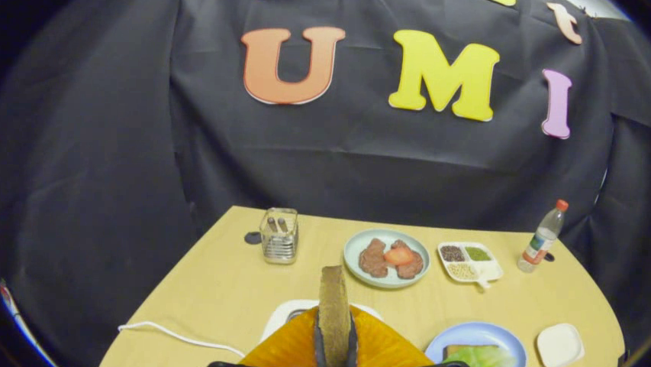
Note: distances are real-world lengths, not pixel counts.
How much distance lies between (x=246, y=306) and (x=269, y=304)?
1.78 inches

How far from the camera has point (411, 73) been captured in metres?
0.66

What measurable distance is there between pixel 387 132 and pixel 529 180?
23.96 inches

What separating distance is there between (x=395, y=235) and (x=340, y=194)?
0.873ft

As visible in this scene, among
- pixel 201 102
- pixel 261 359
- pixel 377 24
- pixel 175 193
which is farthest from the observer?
pixel 175 193

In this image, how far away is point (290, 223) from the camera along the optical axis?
550mm

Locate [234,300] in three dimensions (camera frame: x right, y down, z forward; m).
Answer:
(-0.181, 0.254, 0.400)

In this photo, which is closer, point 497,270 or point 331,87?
point 497,270

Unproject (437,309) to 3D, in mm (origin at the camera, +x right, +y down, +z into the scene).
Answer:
(216, 279, 383)

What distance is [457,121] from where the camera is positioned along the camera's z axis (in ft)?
2.26

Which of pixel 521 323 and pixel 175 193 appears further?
pixel 175 193

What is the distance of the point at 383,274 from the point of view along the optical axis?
0.48m

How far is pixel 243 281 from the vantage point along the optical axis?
455 millimetres

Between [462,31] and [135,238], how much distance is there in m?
1.29

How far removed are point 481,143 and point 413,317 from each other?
66.0cm

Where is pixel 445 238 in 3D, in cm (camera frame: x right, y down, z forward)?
(34.0, 17.7, 62.4)

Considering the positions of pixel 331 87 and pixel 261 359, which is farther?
pixel 331 87

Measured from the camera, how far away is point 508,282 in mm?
423

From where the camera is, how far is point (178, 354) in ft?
0.80

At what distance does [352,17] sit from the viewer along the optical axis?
60.2 centimetres

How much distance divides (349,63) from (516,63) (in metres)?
0.61

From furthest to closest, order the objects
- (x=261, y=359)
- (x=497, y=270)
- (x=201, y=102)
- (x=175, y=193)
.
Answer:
(x=175, y=193) → (x=201, y=102) → (x=497, y=270) → (x=261, y=359)

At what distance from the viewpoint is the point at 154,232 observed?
65.8cm
